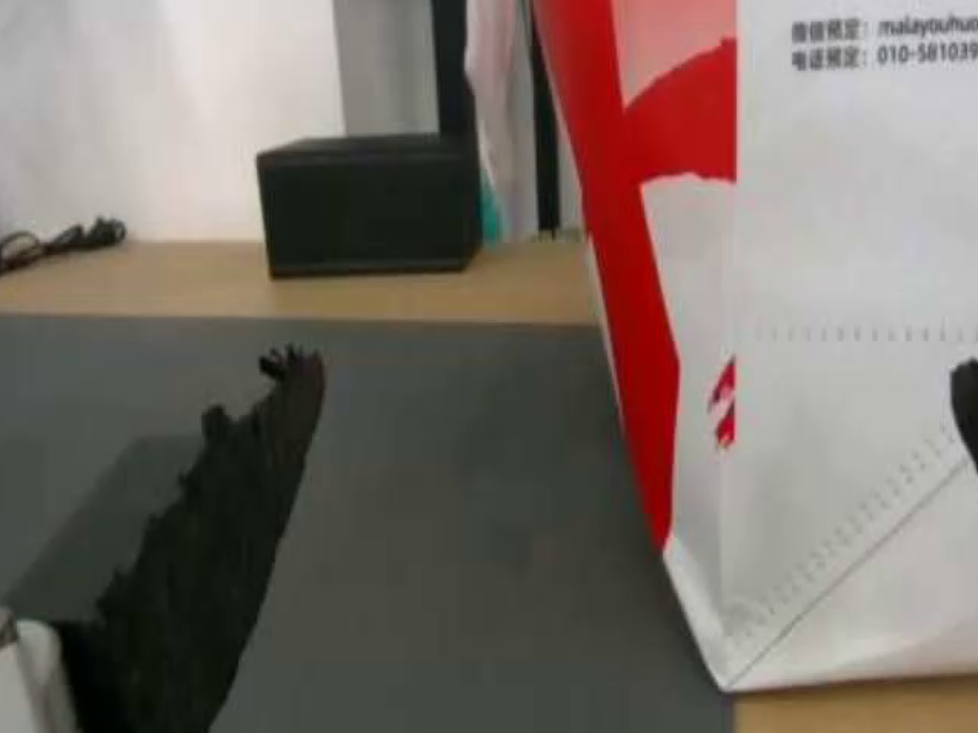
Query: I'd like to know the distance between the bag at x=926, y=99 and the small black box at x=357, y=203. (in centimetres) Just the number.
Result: 60.5
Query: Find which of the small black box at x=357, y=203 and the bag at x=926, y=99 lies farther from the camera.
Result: small black box
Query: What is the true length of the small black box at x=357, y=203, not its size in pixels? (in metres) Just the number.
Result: 0.208
